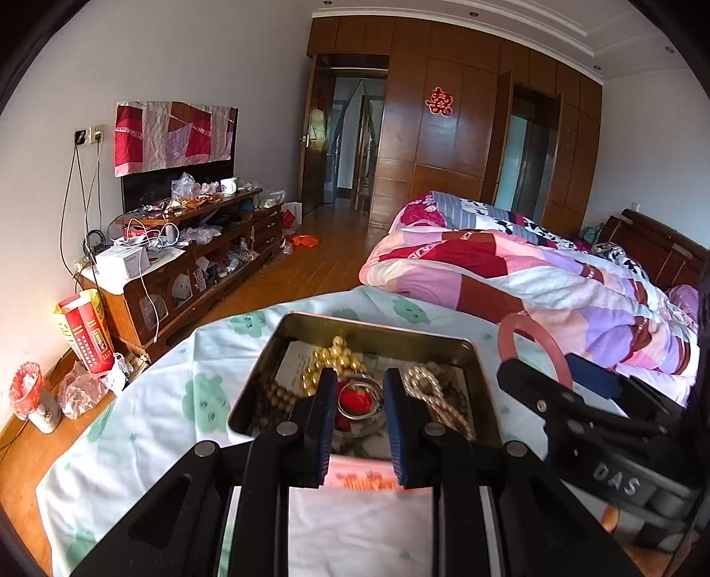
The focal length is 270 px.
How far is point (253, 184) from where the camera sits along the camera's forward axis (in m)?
2.061

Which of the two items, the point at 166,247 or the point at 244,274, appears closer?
the point at 166,247

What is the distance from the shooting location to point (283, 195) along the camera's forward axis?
1743mm

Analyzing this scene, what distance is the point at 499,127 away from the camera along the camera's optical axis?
2.087 meters

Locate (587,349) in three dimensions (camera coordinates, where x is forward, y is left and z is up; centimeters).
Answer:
(47.4, -54.9, -10.2)

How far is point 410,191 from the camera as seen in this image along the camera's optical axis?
281.3 centimetres

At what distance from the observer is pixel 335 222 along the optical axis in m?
3.101

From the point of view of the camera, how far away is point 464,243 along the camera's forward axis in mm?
799

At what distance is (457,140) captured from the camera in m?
2.384

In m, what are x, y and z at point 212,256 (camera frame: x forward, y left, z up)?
(1.342, 0.804, 0.275)

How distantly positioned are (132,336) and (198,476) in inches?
46.38

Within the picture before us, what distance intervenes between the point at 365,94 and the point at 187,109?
304.7cm

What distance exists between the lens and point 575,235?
2.407m

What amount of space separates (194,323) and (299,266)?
3.041 feet

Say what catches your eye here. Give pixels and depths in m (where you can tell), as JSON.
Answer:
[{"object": "patchwork quilt", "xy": [510, 266], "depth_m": 0.694}, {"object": "open metal tin", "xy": [379, 339], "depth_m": 0.284}, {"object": "wide pink bangle", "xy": [555, 351]}, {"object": "cluttered wooden TV cabinet", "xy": [178, 249], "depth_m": 0.959}]

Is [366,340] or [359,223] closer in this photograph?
[366,340]

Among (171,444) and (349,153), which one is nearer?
(171,444)

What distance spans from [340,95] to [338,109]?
0.229 m
